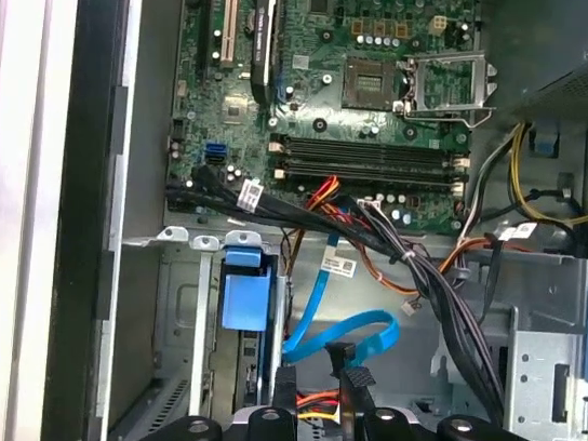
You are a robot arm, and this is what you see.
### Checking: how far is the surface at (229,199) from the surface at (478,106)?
8.1 inches

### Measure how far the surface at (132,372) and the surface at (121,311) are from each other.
2.2 inches

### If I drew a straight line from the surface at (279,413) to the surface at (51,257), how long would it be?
12.6 inches

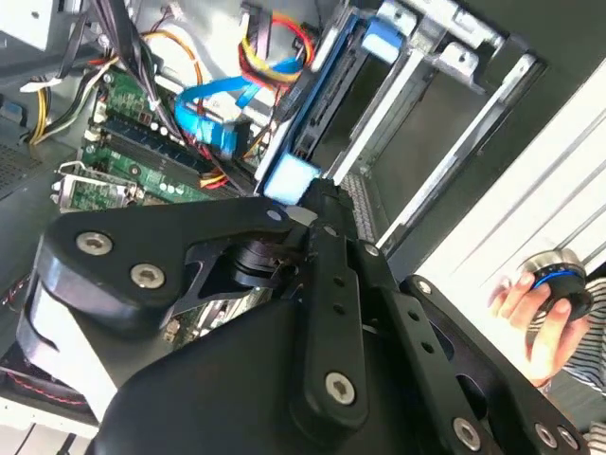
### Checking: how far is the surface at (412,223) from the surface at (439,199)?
0.8 inches

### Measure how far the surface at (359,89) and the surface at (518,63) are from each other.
2.8 inches

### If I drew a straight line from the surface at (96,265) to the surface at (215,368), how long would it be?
1.1 inches

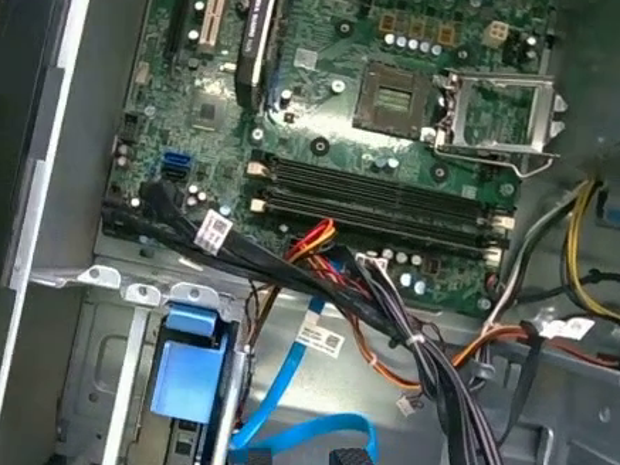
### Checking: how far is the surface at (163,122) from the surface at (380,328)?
7.0 inches

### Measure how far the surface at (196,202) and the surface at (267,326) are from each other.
3.5 inches

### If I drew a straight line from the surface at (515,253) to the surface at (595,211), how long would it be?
2.4 inches

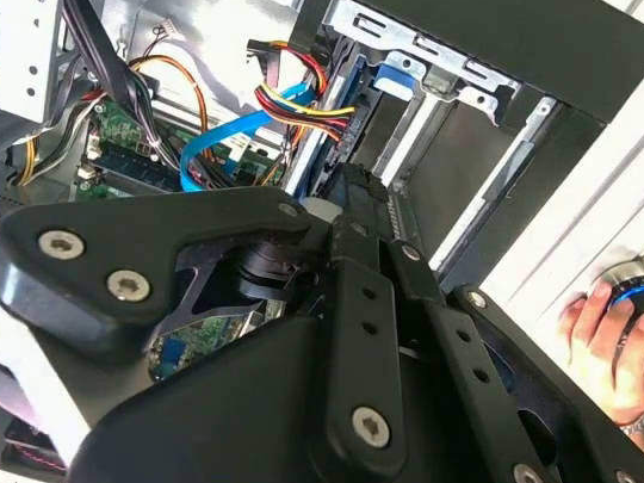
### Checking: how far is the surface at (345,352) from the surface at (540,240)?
15.9 inches

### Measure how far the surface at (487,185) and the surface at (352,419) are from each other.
6.7 inches

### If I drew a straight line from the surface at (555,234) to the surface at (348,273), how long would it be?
15.3 inches

